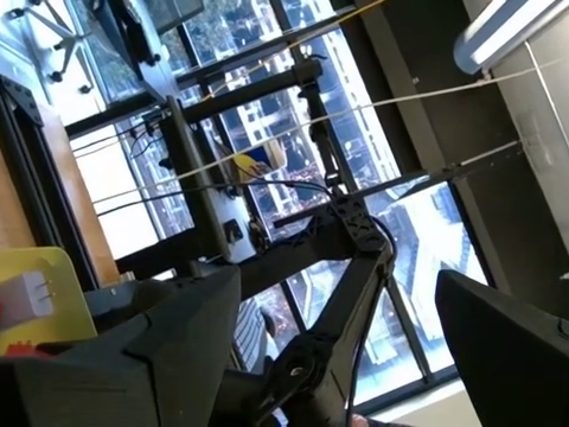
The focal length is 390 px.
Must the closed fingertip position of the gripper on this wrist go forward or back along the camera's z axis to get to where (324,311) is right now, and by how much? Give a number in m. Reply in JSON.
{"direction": "forward", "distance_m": 0.286}

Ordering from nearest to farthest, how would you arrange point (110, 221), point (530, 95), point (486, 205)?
point (110, 221), point (530, 95), point (486, 205)

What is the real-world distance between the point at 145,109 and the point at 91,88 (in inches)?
55.09

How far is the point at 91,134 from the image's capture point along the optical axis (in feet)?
7.002

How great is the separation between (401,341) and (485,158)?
1.733 meters

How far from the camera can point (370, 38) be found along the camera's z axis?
3163 millimetres

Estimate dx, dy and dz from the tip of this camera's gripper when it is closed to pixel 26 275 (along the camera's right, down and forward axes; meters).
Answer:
(-0.266, 0.041, 0.273)

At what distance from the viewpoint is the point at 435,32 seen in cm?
311.7

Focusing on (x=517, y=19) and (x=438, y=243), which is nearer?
(x=517, y=19)

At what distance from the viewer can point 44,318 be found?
42.6cm

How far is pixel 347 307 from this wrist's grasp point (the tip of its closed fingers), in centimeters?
29.4

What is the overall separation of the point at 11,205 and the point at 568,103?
318.1 centimetres

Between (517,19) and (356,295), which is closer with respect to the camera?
(356,295)

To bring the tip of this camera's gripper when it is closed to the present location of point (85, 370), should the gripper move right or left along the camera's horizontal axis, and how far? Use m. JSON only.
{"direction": "left", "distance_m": 0.038}

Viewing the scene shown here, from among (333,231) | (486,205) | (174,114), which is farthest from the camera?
(486,205)

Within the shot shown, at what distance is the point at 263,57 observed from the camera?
129.83 inches

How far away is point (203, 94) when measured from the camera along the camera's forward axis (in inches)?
133.22

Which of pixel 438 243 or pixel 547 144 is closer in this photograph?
pixel 547 144

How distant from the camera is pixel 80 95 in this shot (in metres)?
2.921

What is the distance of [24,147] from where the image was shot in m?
0.530

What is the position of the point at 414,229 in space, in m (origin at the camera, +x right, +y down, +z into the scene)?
(1.151, 0.142, 3.346)

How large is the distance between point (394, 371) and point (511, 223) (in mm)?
1632

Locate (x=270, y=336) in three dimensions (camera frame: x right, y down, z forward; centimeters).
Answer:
(-4.5, 41.7, 130.1)

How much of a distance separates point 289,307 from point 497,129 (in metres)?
2.354

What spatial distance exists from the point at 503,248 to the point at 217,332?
3627 mm

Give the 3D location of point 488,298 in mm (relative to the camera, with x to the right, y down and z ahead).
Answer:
(45, 19, 82)

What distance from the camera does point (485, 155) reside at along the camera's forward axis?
317.9 centimetres
